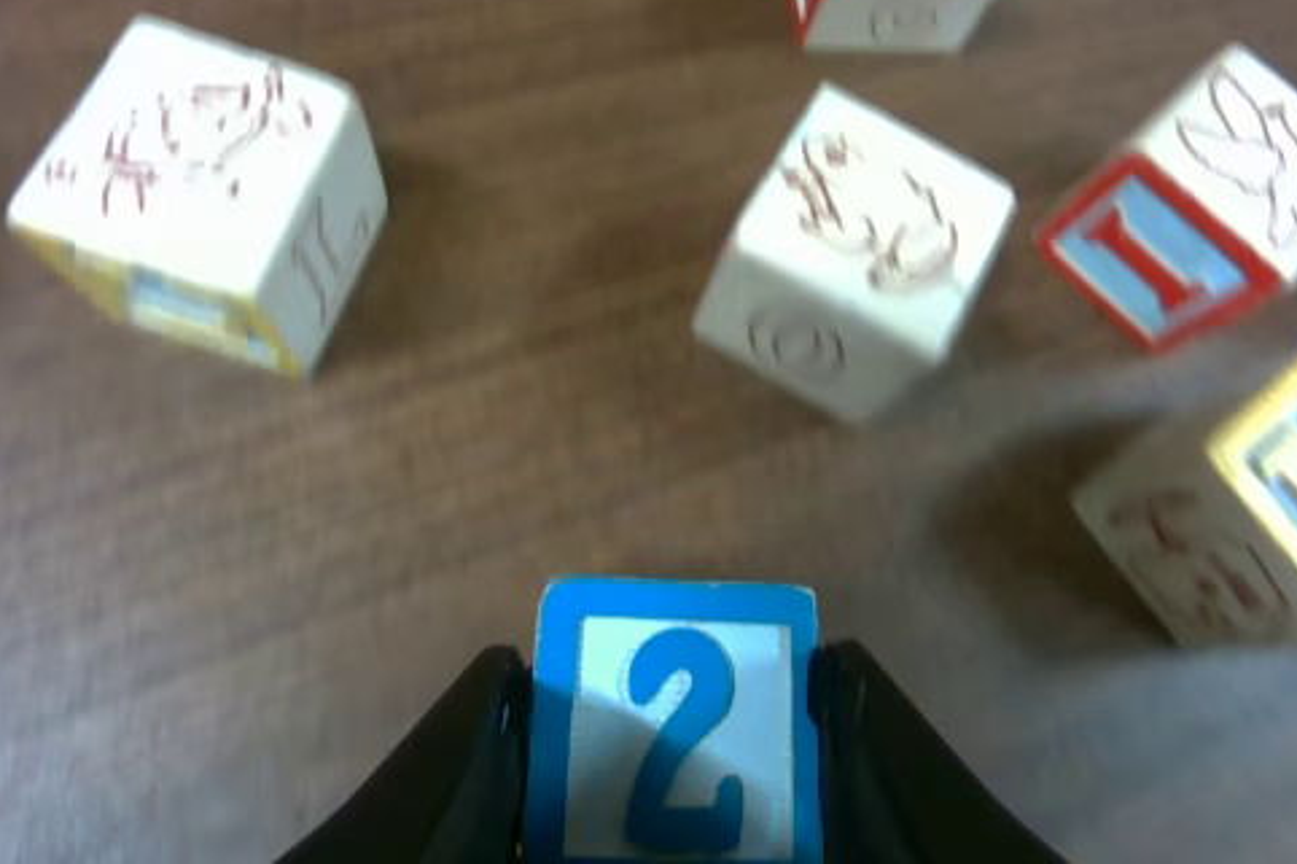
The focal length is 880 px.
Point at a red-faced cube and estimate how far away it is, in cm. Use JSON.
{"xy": [1196, 230], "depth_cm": 12.5}
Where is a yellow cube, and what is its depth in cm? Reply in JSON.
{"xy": [1284, 515], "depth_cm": 10.6}
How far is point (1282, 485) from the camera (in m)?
0.108
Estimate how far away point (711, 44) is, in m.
0.155
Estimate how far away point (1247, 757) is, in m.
0.126
